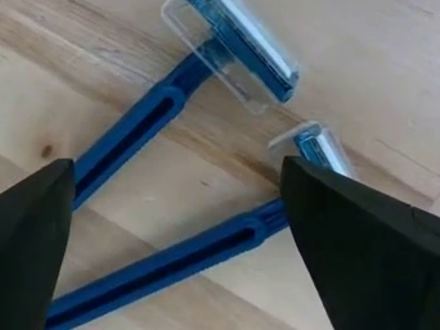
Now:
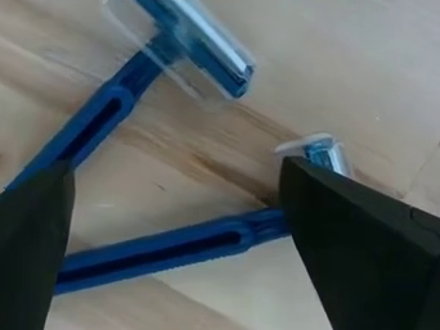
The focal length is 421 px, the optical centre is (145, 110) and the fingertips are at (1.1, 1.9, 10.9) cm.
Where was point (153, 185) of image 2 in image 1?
[197, 181]
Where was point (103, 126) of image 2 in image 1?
[154, 124]
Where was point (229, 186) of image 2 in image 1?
[267, 185]
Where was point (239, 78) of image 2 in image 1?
[286, 84]
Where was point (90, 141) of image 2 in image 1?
[141, 138]
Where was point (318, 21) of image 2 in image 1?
[360, 32]
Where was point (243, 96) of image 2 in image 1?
[289, 101]
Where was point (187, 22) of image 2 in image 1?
[240, 30]
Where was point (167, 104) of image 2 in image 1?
[215, 105]
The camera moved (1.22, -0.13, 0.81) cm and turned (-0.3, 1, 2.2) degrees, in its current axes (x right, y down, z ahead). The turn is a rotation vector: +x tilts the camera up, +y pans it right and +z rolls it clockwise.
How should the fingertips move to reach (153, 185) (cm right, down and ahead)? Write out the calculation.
In image 1: (197, 181)
Lens distortion: small
With the camera's turn undone = (197, 181) rotated by (0.3, -1, -2.2) degrees = (192, 177)
Shift in x = 192 - 153 = 39 px
Pixels from centre = 192 - 145 = 47 px
Depth = (focal length * move right - pixels from centre * move ahead) / shift = (421 * 1.22 - 47 * 0.81) / 39 = (513.62 - 38.07) / 39 = 475.55 / 39 = 12.2 cm
Right of the camera = (x - centre x) * depth / focal length = (153 - 145) * 12.2 / 421 = 0.2 cm
Down from the camera = (y - centre y) * depth / focal length = (185 - 110) * 12.2 / 421 = 2.2 cm
Offset = (right, down, depth) - fingertips = (0.2, 2.2, 12.2) - (1.1, 1.9, 10.9) = (-0.9, 0.3, 1.3) cm
Is that point where the fingertips would close? maybe
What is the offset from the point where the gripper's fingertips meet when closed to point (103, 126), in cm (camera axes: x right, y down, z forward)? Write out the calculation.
In image 1: (154, 124)
Lens distortion: small
With the camera's turn undone = (154, 124) rotated by (0.3, -1, -2.2) degrees = (147, 122)
Shift in x = 147 - 103 = 44 px
Pixels from centre = 147 - 145 = 2 px
Depth = (focal length * move right - pixels from centre * move ahead) / shift = (421 * 1.22 - 2 * 0.81) / 44 = (513.62 - 1.62) / 44 = 512 / 44 = 11.6 cm
Right of the camera = (x - centre x) * depth / focal length = (103 - 145) * 11.6 / 421 = -1.2 cm
Down from the camera = (y - centre y) * depth / focal length = (126 - 110) * 11.6 / 421 = 0.4 cm
Offset = (right, down, depth) - fingertips = (-1.2, 0.4, 11.6) - (1.1, 1.9, 10.9) = (-2.3, -1.5, 0.7) cm
Is that point where the fingertips would close? maybe
